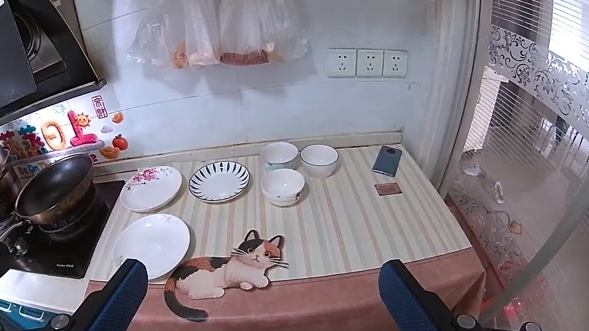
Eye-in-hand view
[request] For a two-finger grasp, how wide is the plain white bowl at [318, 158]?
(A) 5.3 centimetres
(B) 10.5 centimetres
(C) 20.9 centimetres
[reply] B
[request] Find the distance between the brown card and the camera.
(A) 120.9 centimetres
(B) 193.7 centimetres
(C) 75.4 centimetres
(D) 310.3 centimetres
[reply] C
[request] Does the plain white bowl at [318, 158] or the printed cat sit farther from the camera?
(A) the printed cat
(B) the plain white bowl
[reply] B
